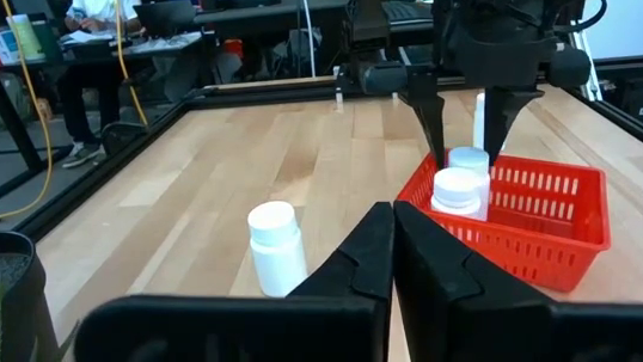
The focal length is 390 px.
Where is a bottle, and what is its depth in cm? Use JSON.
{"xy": [275, 232], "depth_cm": 28.3}
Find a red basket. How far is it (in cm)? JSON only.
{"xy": [544, 235], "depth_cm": 26.4}
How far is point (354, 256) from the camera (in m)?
0.071
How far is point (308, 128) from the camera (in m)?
0.639
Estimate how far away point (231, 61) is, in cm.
238.9
